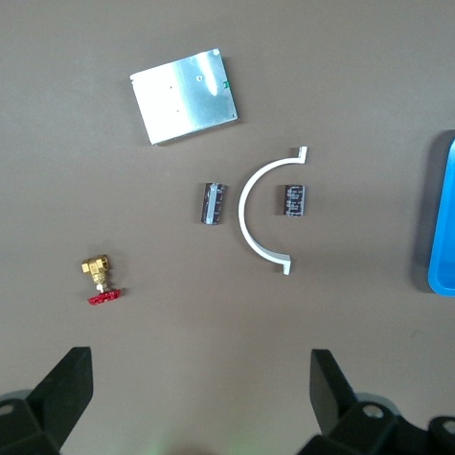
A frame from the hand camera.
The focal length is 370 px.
Q1. Moving the curved white strip toward the silver plate at [184, 96]: is that a move to the left or to the right in this view?
A1. Left.

Q2. Compared with 8 cm, is the silver plate at [184, 96] narrower? True or false?
A2. False.

Q3. If someone slid the curved white strip over to the silver plate at [184, 96], would it travel up or down in the frame?
A3. Up.

